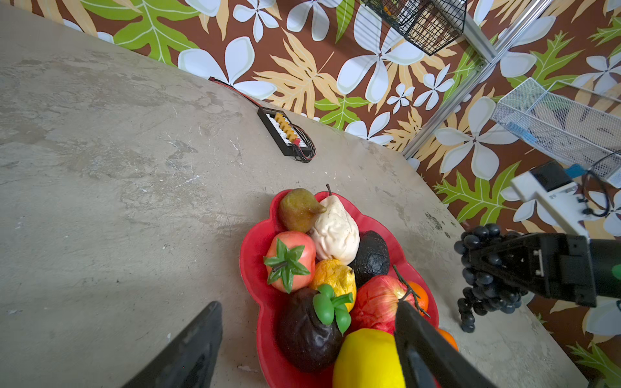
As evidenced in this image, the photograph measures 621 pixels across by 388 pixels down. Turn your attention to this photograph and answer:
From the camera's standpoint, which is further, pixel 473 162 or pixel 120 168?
pixel 473 162

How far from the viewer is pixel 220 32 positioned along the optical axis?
47.5 cm

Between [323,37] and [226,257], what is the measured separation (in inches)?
21.09

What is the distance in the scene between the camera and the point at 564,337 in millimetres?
526

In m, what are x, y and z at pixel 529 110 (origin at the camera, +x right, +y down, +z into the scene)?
(0.632, -0.218, 0.624)

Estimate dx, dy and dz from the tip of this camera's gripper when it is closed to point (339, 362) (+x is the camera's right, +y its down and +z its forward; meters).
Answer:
(0.025, 0.079, 0.084)

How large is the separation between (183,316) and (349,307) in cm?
15.0

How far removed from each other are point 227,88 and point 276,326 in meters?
0.49

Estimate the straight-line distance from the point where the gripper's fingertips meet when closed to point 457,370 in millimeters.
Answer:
54

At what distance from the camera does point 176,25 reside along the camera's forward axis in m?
0.44

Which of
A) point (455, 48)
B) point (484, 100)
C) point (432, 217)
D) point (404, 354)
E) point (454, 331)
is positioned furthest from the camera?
point (484, 100)

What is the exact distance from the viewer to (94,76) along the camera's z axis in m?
0.32

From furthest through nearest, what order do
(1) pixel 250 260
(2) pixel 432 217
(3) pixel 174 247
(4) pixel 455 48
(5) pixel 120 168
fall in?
(4) pixel 455 48, (2) pixel 432 217, (5) pixel 120 168, (3) pixel 174 247, (1) pixel 250 260

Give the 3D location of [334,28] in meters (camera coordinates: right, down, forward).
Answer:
(0.061, -0.374, 0.535)

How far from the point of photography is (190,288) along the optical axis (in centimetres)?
20.7

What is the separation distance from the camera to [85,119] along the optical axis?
27.0cm

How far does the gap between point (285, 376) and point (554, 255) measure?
0.30 meters

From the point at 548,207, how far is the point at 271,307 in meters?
0.33

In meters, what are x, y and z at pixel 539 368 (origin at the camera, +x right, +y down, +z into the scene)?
(0.412, 0.297, 0.391)

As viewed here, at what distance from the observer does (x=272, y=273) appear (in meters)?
0.21

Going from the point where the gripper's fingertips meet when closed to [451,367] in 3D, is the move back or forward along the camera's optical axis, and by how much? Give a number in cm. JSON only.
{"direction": "back", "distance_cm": 3.2}

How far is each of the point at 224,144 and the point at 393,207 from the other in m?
0.40

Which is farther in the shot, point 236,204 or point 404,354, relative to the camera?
point 236,204

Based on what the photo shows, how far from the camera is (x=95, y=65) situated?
0.34m

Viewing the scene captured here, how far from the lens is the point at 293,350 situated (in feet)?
0.59

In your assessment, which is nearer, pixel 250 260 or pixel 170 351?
pixel 170 351

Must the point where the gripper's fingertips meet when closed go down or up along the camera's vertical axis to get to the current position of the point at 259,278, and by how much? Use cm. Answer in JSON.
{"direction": "down", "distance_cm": 2.3}
